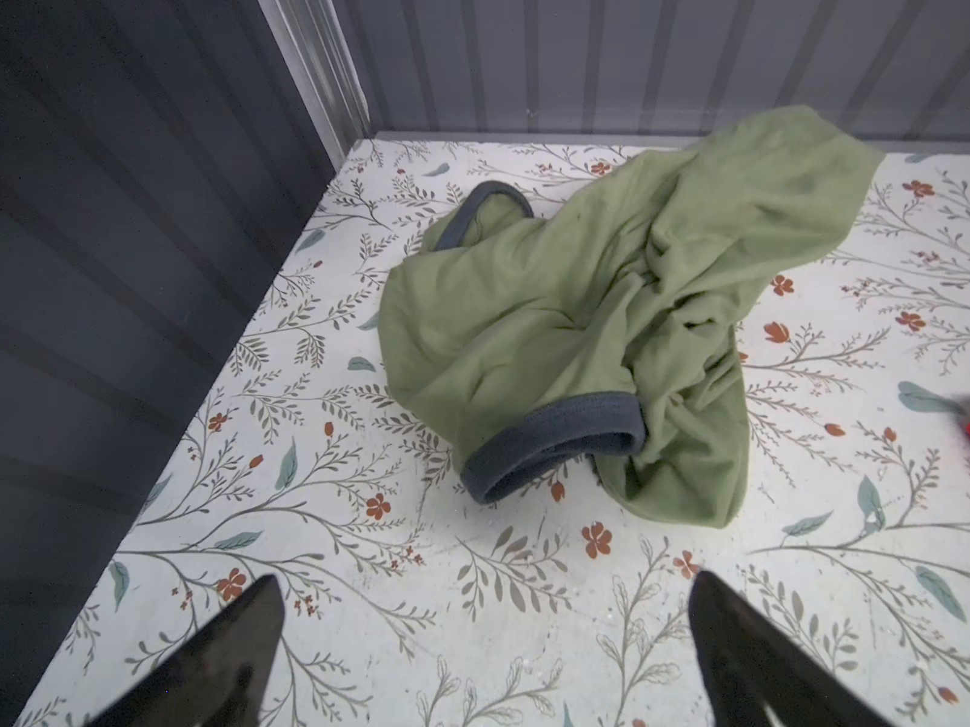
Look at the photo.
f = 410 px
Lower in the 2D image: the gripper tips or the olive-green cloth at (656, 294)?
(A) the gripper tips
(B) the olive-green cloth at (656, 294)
A
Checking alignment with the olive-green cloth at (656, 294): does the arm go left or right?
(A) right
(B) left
A
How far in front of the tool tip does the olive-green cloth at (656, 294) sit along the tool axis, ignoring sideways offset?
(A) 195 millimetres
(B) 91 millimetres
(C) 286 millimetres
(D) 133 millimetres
D
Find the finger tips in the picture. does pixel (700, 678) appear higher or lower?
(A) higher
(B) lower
B
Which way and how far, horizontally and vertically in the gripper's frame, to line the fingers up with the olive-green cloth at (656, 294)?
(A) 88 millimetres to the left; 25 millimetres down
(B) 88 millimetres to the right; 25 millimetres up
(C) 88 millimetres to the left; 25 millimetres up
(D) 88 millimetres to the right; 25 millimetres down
B
